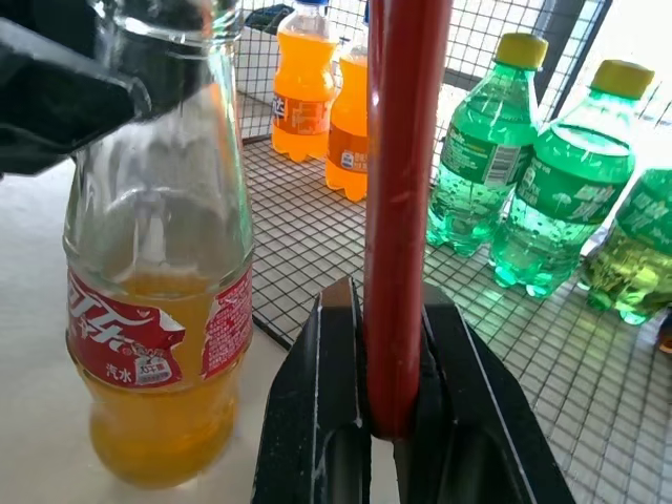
How long would a straight line from pixel x=75, y=249 to the bottle at x=159, y=284 be in mm?
About 27 millimeters
how far away is the bottle at x=159, y=284 from the camera in this shot
(Unit: mm)
About 122 millimeters
How far away does pixel x=631, y=443 sit from the point where this was shot in mm?
About 228 millimeters
camera to pixel x=651, y=377 distance pls
(Unit: mm)
About 277 millimeters
Where along the depth axis is pixel x=75, y=249, counting from the camera in mm?
About 121 millimeters
